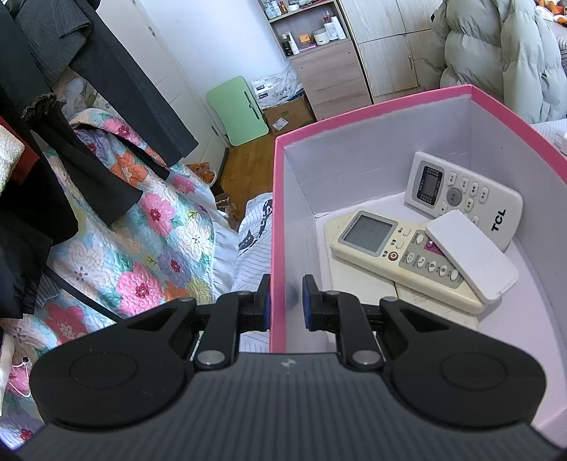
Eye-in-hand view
1. How far away does point (262, 303) sit from the point where this was shot?
A) 169 mm B) 102 mm C) 282 mm D) 471 mm
B) 102 mm
2. Judging from the image, how far is point (427, 75) from point (262, 303)?
A) 635 mm B) 2976 mm C) 1374 mm
C) 1374 mm
3. I'd like the distance from the camera to the pink box near (280, 227).
A) 163 mm B) 275 mm
A) 163 mm
4. How distant is point (166, 27) from the pink box near (280, 227)?
A) 1123 mm B) 2321 mm
B) 2321 mm
5. How far from the camera would you say point (427, 75) is?
A) 1500 mm B) 693 mm C) 1019 mm
C) 1019 mm
6. Based on this photo, what's the distance between point (379, 11) and point (74, 306)?
A) 618 mm B) 1141 mm C) 3890 mm D) 2107 mm
D) 2107 mm
